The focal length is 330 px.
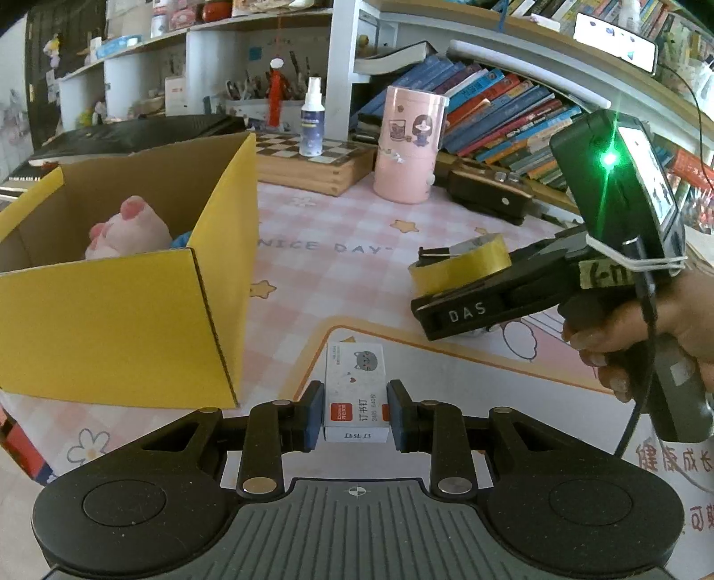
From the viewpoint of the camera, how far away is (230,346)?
0.18 m

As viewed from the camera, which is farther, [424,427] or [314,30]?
[314,30]

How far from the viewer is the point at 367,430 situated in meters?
0.12

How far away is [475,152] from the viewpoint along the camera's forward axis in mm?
547

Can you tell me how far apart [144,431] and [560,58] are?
770 millimetres

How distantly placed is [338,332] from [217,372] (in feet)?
0.35

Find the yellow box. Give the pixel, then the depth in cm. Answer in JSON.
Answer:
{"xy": [111, 329], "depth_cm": 13.3}

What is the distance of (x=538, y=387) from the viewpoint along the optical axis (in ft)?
0.75

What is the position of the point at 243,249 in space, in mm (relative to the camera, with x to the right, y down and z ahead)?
(-90, -45, 246)

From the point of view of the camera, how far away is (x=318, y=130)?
0.41 m

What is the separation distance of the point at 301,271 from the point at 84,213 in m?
0.27

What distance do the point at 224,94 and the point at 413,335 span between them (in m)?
0.80

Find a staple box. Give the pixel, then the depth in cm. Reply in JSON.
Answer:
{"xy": [355, 392], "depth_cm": 13.8}

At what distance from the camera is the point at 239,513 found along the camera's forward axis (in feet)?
0.17

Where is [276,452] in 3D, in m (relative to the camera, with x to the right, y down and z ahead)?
(-0.020, 0.035, 0.072)

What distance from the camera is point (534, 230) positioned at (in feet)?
1.47

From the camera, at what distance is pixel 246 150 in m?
0.24

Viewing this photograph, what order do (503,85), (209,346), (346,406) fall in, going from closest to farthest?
(346,406) < (209,346) < (503,85)

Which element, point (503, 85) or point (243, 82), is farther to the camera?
point (243, 82)
